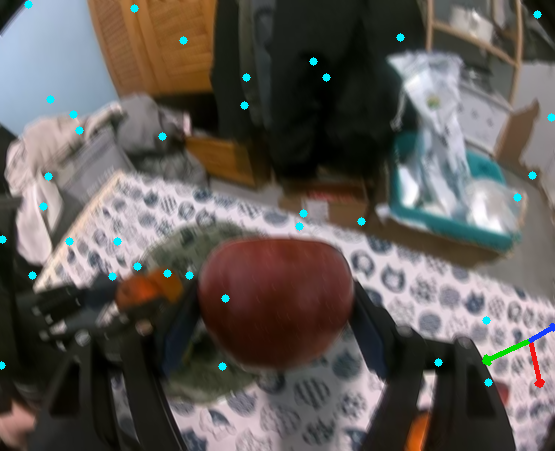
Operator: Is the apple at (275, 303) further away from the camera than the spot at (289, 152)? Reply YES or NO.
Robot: NO
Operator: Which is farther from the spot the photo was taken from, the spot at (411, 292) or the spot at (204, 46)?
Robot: spot at (204, 46)
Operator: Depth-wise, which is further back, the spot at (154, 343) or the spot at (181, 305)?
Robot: spot at (181, 305)
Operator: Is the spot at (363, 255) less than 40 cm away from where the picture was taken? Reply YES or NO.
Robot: YES
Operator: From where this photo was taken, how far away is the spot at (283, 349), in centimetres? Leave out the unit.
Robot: 8.4
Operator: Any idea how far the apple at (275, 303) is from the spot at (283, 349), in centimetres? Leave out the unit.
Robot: 2.2
